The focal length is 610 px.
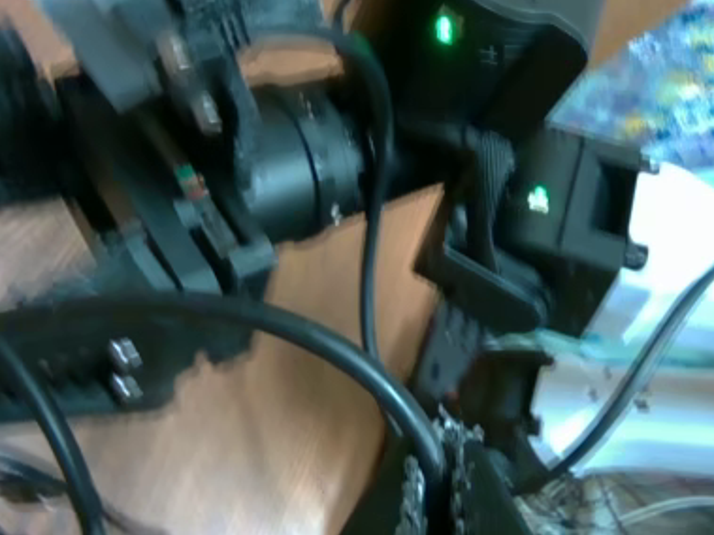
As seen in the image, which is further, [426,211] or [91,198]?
[426,211]

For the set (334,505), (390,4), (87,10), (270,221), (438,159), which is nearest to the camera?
(87,10)

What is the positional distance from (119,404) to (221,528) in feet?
0.920

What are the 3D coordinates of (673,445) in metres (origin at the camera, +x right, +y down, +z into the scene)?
(0.176, 0.100, 0.322)

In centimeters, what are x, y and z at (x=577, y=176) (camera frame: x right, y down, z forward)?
(8.7, -3.6, 23.1)

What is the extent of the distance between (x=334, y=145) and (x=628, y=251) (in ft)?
0.374

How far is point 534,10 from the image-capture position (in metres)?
0.166

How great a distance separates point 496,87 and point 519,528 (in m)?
0.157

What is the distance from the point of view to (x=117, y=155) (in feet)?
0.574

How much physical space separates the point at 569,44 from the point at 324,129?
3.36 inches

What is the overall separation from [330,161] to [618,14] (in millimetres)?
678

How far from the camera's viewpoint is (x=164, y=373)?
0.189 m

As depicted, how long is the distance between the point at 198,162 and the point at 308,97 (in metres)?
0.052

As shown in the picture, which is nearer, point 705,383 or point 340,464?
point 705,383

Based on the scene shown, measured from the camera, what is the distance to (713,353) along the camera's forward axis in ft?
0.776

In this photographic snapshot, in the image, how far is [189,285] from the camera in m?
0.163

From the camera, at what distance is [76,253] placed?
1.489ft

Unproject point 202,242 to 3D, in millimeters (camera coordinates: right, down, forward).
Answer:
(-41, -7, 174)

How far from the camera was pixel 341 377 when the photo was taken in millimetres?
521

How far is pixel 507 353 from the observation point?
0.408 m

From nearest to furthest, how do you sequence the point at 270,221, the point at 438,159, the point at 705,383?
the point at 270,221 → the point at 438,159 → the point at 705,383

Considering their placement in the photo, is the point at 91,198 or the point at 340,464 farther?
the point at 340,464

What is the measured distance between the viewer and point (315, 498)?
0.477 metres
